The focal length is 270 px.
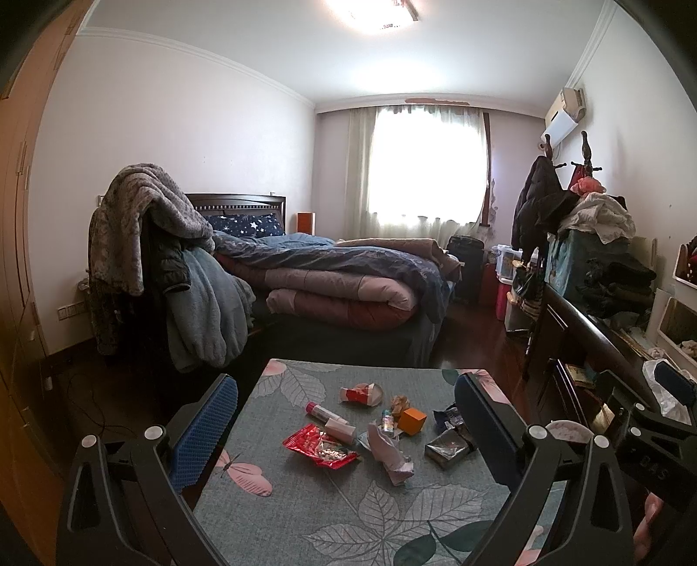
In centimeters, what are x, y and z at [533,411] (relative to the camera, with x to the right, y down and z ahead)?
(100.8, 59.9, 106.4)

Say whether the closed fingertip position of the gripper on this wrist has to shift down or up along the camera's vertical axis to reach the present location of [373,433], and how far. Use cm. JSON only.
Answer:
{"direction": "down", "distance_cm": 16.2}

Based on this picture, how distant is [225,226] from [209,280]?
153.2 centimetres

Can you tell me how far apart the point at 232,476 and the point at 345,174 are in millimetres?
3679

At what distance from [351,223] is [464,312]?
1.888 m

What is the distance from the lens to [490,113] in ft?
7.697

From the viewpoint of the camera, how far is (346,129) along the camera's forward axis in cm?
322.2

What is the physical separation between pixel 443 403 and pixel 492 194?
3052 millimetres

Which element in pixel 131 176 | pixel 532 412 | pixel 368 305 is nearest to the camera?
pixel 131 176

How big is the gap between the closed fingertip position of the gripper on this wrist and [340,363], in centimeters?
80.1

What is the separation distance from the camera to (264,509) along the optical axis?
10.38 inches

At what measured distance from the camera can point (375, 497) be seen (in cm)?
29.7

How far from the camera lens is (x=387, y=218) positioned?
3.293 m

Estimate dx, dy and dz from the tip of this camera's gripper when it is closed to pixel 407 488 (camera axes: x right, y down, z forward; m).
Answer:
(0.094, 0.242, 0.181)

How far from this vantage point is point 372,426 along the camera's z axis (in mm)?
357

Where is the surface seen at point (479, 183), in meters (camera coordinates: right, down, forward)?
(1.621, -1.389, 2.687)

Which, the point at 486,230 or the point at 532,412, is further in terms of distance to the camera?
the point at 486,230

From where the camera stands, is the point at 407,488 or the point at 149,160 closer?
the point at 407,488

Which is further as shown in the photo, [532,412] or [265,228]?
[265,228]

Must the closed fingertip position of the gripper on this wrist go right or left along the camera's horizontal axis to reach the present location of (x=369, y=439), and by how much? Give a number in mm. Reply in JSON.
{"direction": "right", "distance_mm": 38}

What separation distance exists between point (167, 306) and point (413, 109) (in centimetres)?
354.5

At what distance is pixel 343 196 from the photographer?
3.496 meters

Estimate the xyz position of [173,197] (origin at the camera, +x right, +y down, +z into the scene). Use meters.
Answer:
(-0.483, -0.289, 0.603)

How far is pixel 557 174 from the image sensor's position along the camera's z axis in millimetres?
1428

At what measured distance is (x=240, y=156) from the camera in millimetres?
2353

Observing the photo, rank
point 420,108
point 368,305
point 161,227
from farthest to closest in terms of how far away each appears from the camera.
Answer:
point 420,108
point 368,305
point 161,227

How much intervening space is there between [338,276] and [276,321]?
1.028 ft
